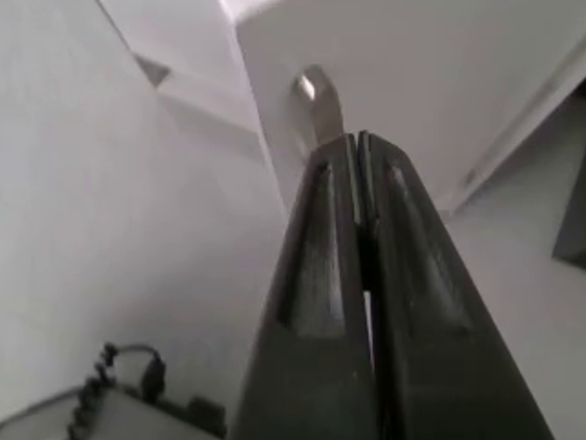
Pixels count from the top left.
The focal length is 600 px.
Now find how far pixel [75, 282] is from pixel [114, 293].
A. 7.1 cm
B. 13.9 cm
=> A. 7.1 cm
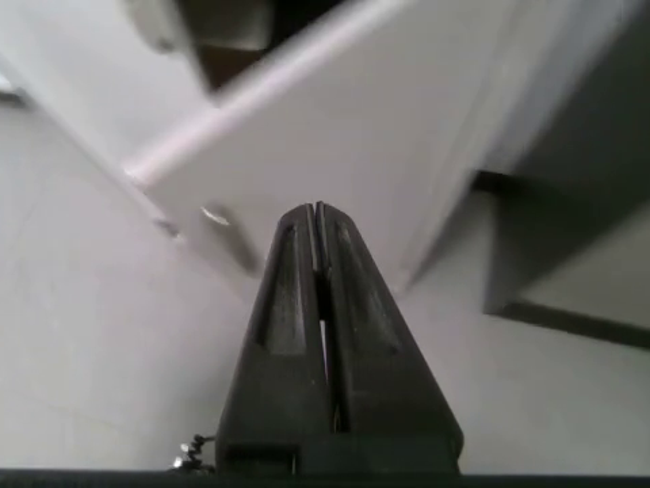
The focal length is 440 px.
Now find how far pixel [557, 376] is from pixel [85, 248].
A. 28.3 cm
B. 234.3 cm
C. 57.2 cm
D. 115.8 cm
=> D. 115.8 cm
